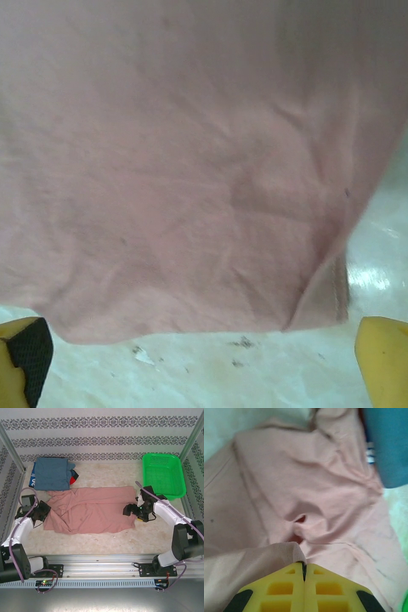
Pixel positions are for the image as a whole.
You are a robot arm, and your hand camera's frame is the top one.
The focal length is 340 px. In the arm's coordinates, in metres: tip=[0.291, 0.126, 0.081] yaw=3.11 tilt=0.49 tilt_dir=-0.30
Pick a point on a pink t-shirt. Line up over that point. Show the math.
Pink t-shirt: at (168, 153)
Spot straight below the gripper: (273, 238)
Offset right in the image ≈ -0.054 m
Offset up in the image ≈ 0.035 m
Image right, in the arm's axes = (cos(yaw), sin(yaw)) = (cos(3.11), sin(3.11)) = (-1.000, 0.032)
Image up, in the arm's axes = (-sin(yaw), cos(yaw)) = (-0.032, -1.000)
Move = offset right · image right + offset up · image up = -0.054 · (-1.000, 0.032) + 0.035 · (-0.032, -1.000) = (0.053, -0.037) m
Goal = tip + move = (0.291, 0.126) + (0.053, -0.037) = (0.344, 0.089) m
Distance to move = √(0.053² + (-0.037)²) = 0.065 m
Lined up before the move (within 0.02 m)? 0.065 ≥ 0.02, so no
